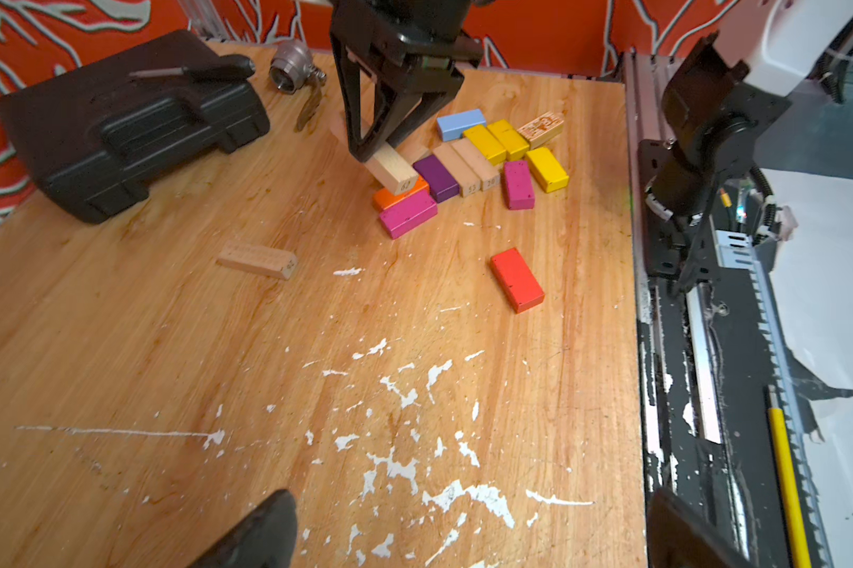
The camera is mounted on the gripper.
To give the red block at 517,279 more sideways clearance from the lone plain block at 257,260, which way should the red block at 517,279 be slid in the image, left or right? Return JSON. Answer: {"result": "right"}
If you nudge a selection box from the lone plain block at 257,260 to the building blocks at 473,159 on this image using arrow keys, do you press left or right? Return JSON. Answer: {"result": "right"}
